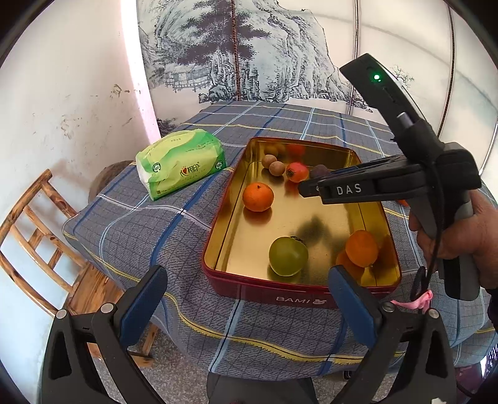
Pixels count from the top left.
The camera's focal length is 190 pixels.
**Suppose a light puff of air blows the green fruit at [288, 255] slightly toward the camera's left. Do the green fruit at [288, 255] and the green tissue pack end up closer together or further apart?
Options: closer together | further apart**
closer together

**If the robot grabbed the green tissue pack when it meant to grab the green fruit at [288, 255], did it err to the left or right?
Options: left | right**
left

**Would the green tissue pack take up more of the picture if it were relocated to the green fruit at [288, 255]'s position?
Options: yes | no**
yes

**In a camera frame with z pointing forward, is the z-offset from the green fruit at [288, 255] to the green tissue pack negative or positive?
Options: positive | negative**
positive

